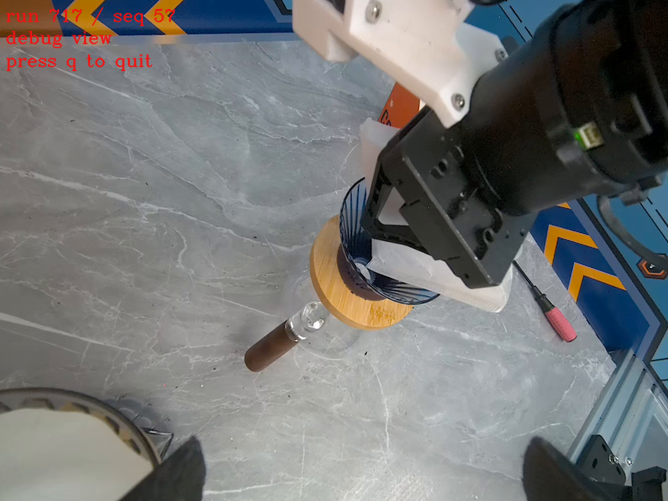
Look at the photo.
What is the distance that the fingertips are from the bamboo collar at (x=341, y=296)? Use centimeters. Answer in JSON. {"value_cm": 16.7}
